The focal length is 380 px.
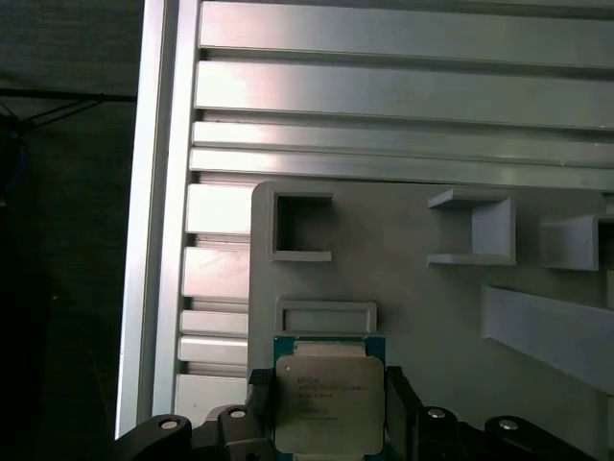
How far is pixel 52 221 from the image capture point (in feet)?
3.600

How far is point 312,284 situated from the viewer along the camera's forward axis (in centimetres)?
23.1

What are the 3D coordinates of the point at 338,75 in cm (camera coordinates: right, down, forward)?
(2.1, -10.2, 24.3)

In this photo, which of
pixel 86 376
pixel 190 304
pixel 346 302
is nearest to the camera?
pixel 346 302

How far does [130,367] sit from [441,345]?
193 millimetres

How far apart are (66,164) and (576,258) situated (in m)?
1.255

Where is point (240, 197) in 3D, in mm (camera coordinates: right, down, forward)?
(-41, -23, 241)

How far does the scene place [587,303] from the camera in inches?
9.07

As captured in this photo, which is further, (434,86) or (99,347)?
(99,347)

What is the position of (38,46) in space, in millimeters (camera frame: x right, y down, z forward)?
(-805, -568, 1138)

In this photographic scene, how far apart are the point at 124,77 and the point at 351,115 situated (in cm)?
112.2

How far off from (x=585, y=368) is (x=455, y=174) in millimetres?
130

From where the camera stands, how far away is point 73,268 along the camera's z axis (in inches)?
42.82

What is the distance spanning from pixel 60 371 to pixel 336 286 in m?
1.160

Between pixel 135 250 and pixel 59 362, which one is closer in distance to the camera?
pixel 135 250

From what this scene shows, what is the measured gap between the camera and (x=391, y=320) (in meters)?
0.230

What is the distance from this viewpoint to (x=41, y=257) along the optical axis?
42.94 inches

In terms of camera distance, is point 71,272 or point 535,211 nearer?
point 535,211

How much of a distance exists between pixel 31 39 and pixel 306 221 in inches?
53.53

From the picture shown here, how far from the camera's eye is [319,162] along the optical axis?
24.1 cm

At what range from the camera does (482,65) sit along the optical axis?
243 millimetres

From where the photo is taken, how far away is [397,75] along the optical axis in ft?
0.795

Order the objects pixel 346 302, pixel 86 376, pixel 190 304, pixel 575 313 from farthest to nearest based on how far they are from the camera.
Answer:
pixel 86 376 > pixel 190 304 > pixel 346 302 > pixel 575 313
